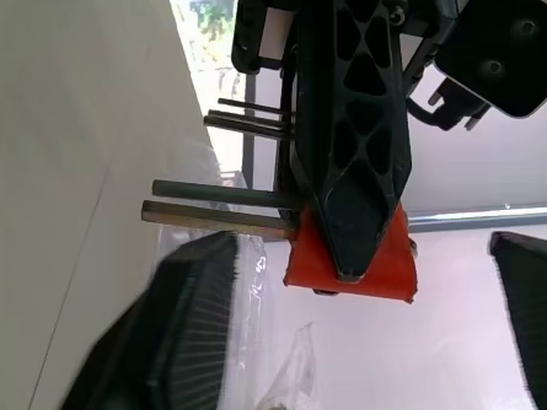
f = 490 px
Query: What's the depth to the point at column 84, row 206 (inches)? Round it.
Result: Roughly 16 in.
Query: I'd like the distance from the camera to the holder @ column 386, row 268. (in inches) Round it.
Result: Roughly 4 in.
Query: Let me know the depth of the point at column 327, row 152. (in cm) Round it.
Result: Roughly 10 cm.
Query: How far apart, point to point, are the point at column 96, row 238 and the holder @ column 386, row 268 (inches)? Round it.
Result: Roughly 14 in.
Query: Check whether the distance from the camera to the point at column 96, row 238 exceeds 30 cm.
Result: Yes.
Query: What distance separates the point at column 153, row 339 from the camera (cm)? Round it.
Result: Roughly 6 cm.
